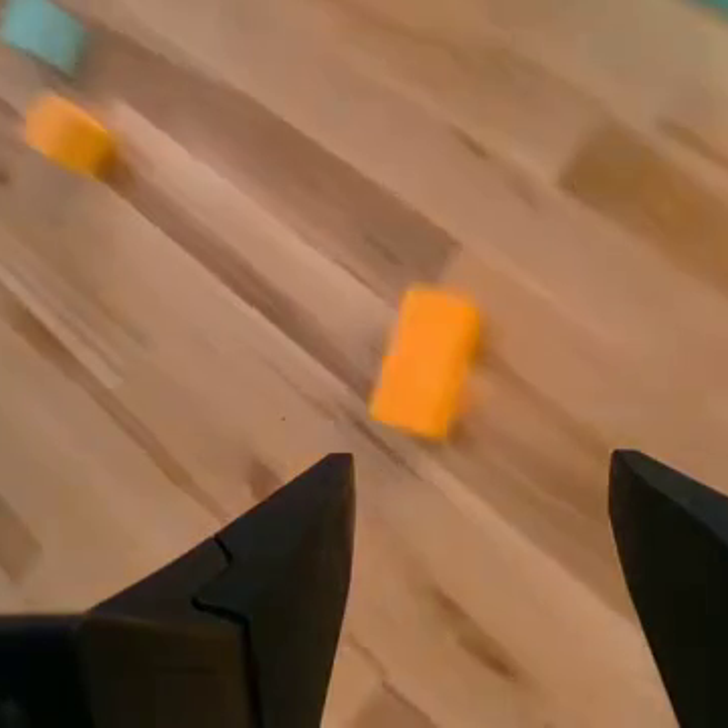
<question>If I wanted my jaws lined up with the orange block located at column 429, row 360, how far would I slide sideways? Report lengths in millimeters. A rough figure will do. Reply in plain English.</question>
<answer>Centering the tool tip on the orange block located at column 429, row 360 calls for a sideways translation of 10 mm to the left.</answer>
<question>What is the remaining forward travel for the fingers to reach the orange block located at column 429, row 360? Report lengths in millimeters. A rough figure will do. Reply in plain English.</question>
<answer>Looking down the gripper's axis, the fingertips are behind the orange block located at column 429, row 360 by 166 mm.</answer>
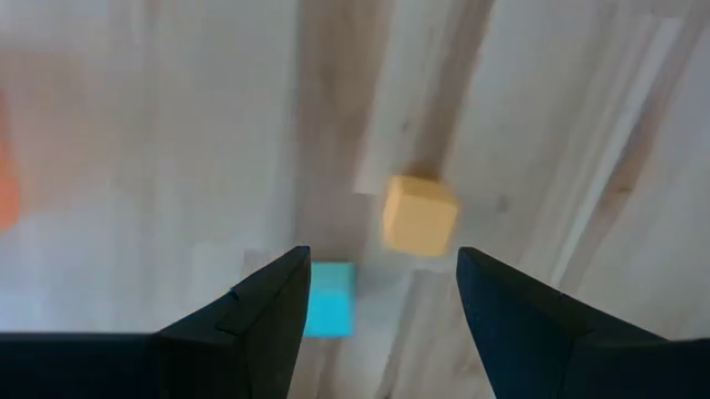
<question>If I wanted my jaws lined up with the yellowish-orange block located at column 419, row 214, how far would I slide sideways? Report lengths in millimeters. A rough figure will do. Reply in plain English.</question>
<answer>Centering the tool tip on the yellowish-orange block located at column 419, row 214 calls for a sideways translation of 19 mm to the right.</answer>
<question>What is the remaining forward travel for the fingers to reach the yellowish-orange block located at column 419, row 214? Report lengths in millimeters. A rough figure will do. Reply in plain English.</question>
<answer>Looking down the gripper's axis, the fingertips are behind the yellowish-orange block located at column 419, row 214 by 63 mm.</answer>
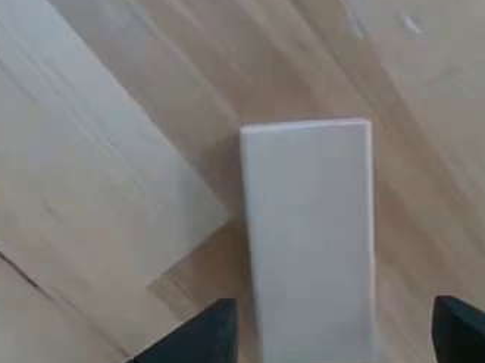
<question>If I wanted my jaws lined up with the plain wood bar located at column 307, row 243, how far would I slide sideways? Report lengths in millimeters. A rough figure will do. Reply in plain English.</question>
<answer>Centering the tool tip on the plain wood bar located at column 307, row 243 calls for a sideways translation of 8 mm to the left.</answer>
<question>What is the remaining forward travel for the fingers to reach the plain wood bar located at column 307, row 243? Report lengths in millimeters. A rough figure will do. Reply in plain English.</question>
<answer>Looking down the gripper's axis, the fingertips are behind the plain wood bar located at column 307, row 243 by 13 mm.</answer>
